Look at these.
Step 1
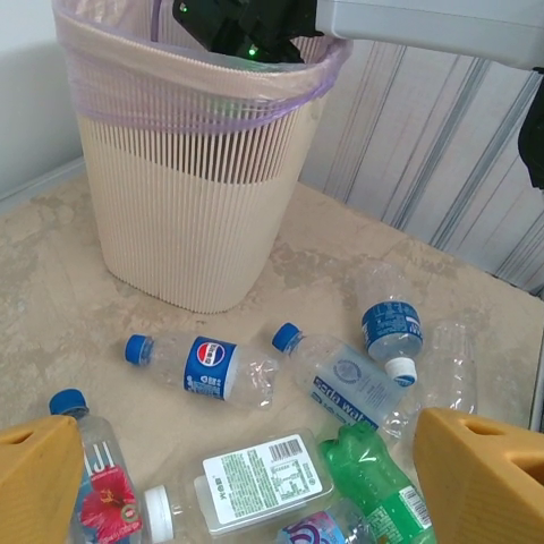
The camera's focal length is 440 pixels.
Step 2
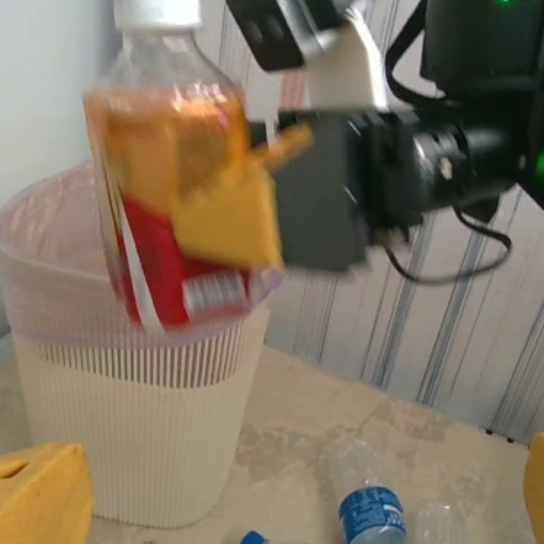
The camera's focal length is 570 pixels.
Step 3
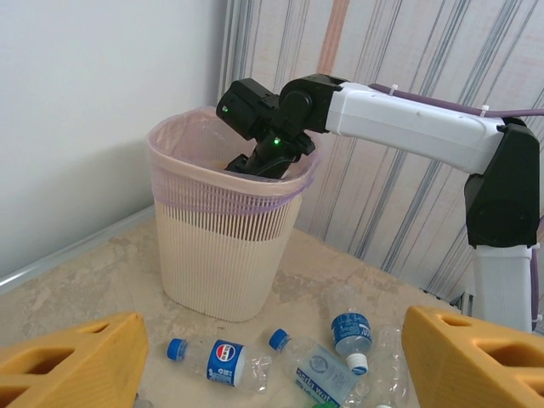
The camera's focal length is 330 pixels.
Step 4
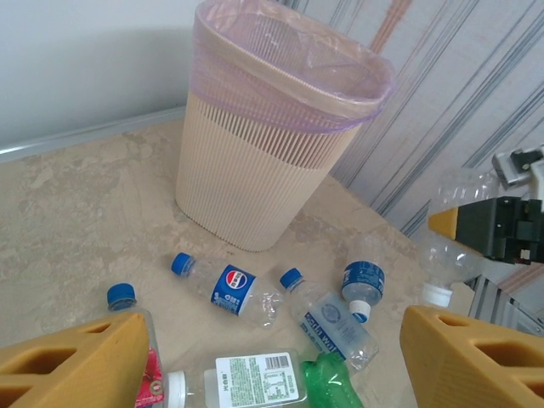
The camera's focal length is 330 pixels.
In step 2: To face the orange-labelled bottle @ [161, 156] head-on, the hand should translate 2.0 inches left and 0.6 inches up.
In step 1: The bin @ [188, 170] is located 12.8 inches from the end effector's fingertips.
